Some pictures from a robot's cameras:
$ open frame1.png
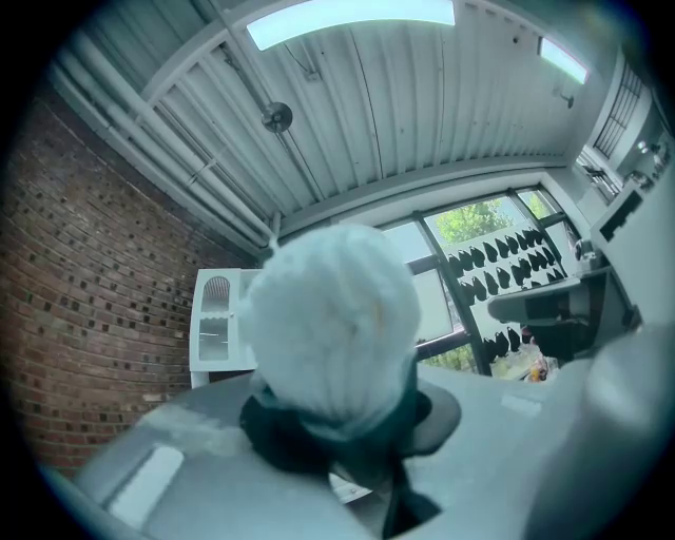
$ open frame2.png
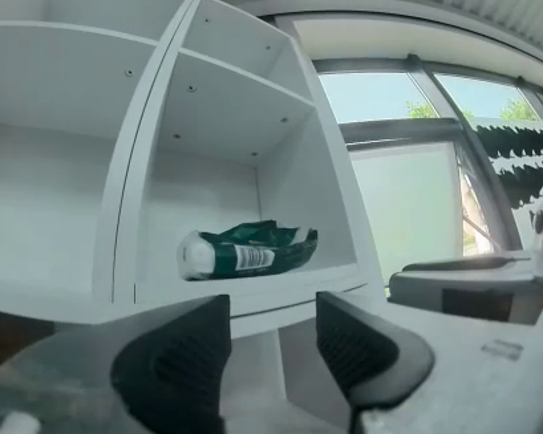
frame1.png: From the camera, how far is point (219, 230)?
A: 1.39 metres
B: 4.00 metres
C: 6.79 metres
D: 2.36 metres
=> A
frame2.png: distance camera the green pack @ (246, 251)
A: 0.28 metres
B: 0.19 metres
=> B
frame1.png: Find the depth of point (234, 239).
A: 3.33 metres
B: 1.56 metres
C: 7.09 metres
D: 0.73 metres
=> B
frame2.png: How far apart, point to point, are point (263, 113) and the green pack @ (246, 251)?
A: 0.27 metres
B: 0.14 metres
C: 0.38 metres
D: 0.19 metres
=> A
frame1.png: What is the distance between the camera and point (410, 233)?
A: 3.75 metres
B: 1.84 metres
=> B
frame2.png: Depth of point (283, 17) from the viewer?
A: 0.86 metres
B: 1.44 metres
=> A
